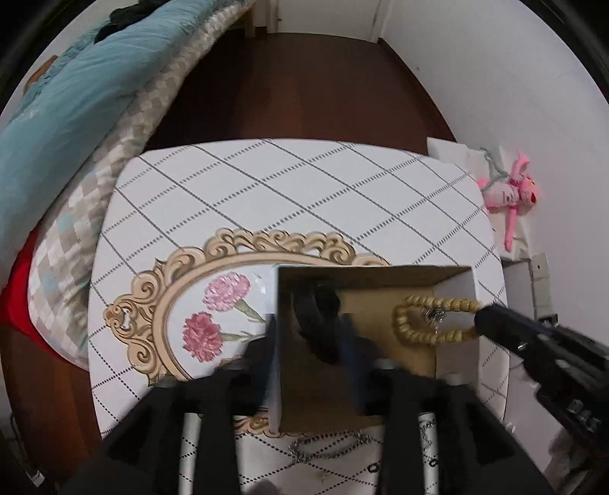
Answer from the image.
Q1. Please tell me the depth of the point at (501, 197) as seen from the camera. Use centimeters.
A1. 52.9 centimeters

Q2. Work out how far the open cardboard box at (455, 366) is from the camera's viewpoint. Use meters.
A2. 0.178 meters

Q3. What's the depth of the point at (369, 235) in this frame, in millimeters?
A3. 248 millimeters

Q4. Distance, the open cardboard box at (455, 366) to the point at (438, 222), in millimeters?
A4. 175 millimeters

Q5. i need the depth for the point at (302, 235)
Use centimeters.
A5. 24.0 centimeters

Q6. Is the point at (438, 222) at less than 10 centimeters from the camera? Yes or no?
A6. no

